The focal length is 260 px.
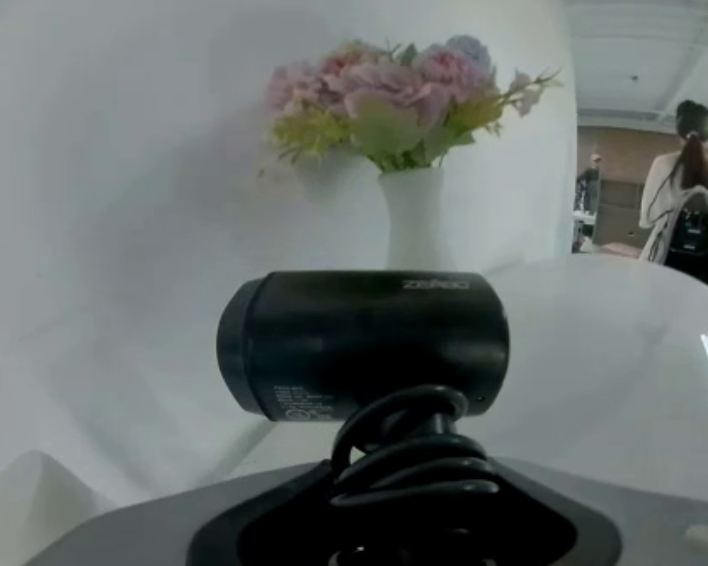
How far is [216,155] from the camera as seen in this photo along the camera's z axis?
0.650 ft

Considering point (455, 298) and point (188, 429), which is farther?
point (188, 429)

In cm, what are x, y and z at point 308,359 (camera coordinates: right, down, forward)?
(-2.0, 3.2, 10.8)

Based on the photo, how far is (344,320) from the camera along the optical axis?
10.9 cm

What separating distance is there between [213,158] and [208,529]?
23.1 centimetres

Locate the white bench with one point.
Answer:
[639, 371]

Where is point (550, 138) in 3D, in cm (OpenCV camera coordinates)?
(74.4, -63.6, 81.0)

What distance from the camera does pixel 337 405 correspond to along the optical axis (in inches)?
4.20

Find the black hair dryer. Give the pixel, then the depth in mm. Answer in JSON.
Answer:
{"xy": [366, 345], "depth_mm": 105}

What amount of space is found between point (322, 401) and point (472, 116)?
0.247m

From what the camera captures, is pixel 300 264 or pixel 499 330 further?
pixel 300 264

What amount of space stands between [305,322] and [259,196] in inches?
6.36

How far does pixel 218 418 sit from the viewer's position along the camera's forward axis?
223 millimetres

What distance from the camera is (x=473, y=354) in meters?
0.097

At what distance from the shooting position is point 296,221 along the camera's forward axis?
0.256 meters

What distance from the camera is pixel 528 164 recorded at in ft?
2.170

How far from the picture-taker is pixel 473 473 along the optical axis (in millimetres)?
66

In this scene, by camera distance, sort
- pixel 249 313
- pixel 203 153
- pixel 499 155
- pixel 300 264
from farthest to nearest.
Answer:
pixel 499 155
pixel 300 264
pixel 203 153
pixel 249 313

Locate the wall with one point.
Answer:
(77,109)

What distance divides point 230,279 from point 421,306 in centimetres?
17.7
